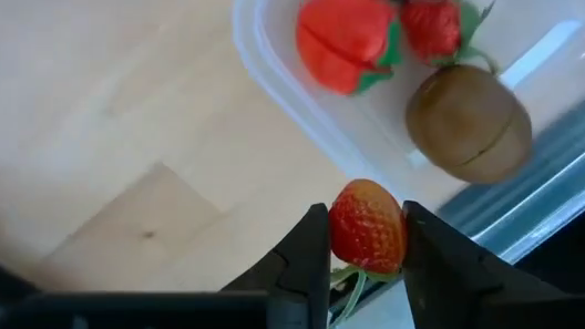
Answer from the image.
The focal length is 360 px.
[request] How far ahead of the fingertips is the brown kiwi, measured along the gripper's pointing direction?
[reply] Approx. 0.066 m
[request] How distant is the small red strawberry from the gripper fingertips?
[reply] Approx. 0.020 m
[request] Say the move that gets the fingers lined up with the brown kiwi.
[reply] Right 0.058 m / up 0.014 m
